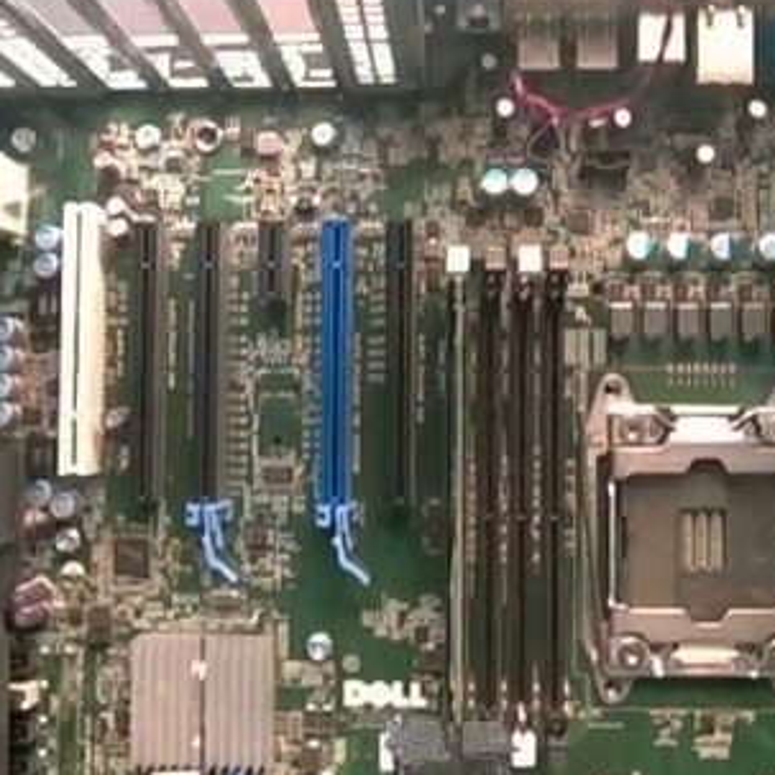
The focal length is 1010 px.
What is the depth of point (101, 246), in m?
0.326
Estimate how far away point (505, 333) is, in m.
0.323
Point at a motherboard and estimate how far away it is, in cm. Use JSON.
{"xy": [446, 405], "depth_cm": 32.4}
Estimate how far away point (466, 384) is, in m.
0.322
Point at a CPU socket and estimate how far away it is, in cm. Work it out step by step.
Location: (696, 520)
Edges: (704, 405), (704, 679)
Span in the image = 679 - 405 = 274 px
Actual span ≈ 8.5 cm
Distance = focal length · actual span / span in the image = 1010 · 8.5 / 274 = 31.3 cm
